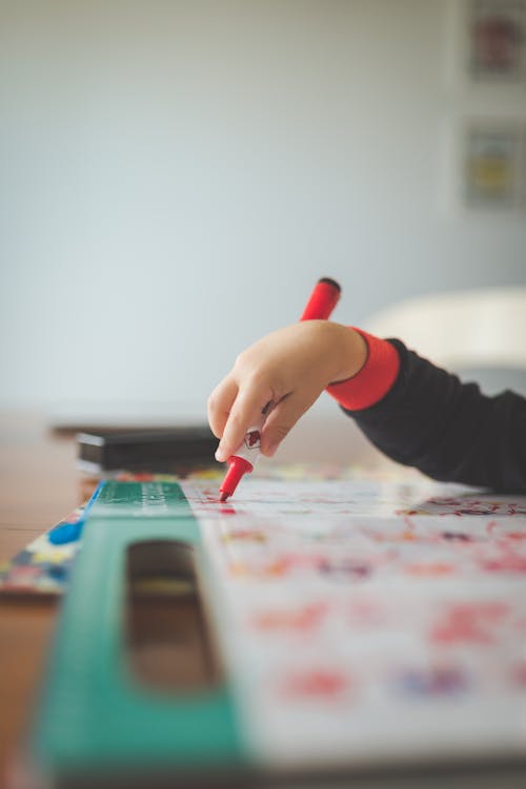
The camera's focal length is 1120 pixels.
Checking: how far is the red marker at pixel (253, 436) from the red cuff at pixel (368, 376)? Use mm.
about 114 mm
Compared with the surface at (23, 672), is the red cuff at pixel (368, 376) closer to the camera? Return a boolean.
false
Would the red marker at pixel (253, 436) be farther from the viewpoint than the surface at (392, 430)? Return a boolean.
false
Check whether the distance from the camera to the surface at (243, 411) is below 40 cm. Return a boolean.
false
